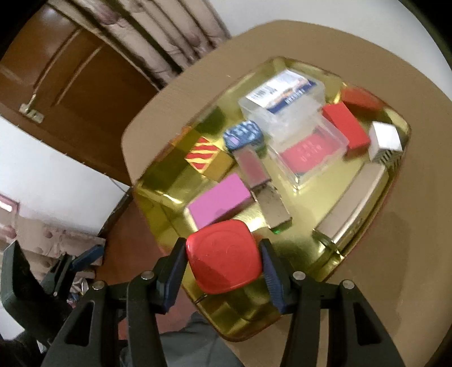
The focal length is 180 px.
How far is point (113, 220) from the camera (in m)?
1.256
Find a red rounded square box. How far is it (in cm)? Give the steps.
Location: (223, 255)
Edges: (191, 268), (256, 244)
Span in the image = √((256 - 191)² + (268 - 244)²) = 69 px
Physical span ≈ 4.2 cm
Distance = focal length × physical span / span in the image = 180 × 4.2 / 69 = 11.0 cm
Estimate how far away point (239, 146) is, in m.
0.149
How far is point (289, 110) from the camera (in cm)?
12.6
